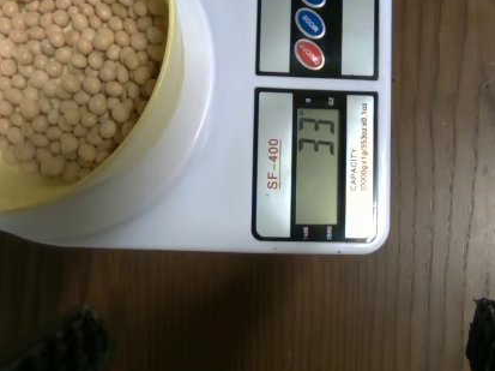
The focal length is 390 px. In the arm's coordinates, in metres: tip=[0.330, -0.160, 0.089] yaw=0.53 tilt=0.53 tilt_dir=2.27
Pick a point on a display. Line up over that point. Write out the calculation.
Display: at (317, 120)
Going straight down, the gripper lands at: (306, 273)
Gap right in the image ≈ 0.005 m
Gap up in the image ≈ 0.071 m
Image right, in the arm's axes = (cos(yaw), sin(yaw)) = (cos(0.53), sin(0.53)) = (0.863, 0.506)
Image up, in the arm's axes = (-sin(yaw), cos(yaw)) = (-0.506, 0.863)
Move = gap right * image right + gap up * image up = 0.005 * (0.863, 0.506) + 0.071 * (-0.506, 0.863) = (-0.032, 0.064) m
Goal = tip + move = (0.330, -0.160) + (-0.032, 0.064) = (0.298, -0.096) m
Distance to move = sqrt((-0.032)^2 + 0.064^2) = 0.072 m
Lined up before the move (within 0.02 m)? 0.072 >= 0.02, so no
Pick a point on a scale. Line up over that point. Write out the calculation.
Scale: at (260, 178)
Going straight down, the gripper lands at: (306, 273)
Gap right in the image ≈ -0.020 m
Gap up in the image ≈ 0.045 m
Image right, in the arm's axes = (cos(yaw), sin(yaw)) = (cos(0.53), sin(0.53)) = (0.863, 0.506)
Image up, in the arm's axes = (-sin(yaw), cos(yaw)) = (-0.506, 0.863)
Move = gap right * image right + gap up * image up = -0.020 * (0.863, 0.506) + 0.045 * (-0.506, 0.863) = (-0.040, 0.029) m
Goal = tip + move = (0.330, -0.160) + (-0.040, 0.029) = (0.290, -0.131) m
Distance to move = sqrt((-0.040)^2 + 0.029^2) = 0.049 m
Lined up before the move (within 0.02 m)? 0.049 >= 0.02, so no
